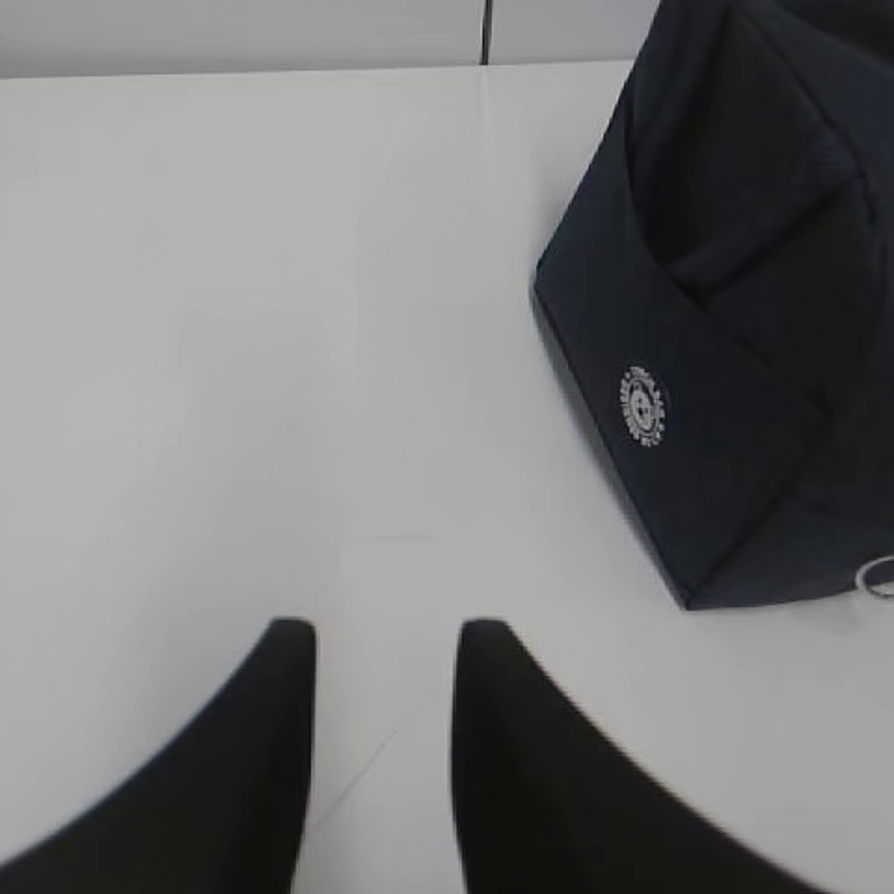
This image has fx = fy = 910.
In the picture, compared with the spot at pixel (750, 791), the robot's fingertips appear higher.
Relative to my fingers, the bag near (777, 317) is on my right.
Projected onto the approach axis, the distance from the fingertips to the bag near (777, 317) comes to 7.9 in.
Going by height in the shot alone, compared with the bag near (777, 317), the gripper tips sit lower.
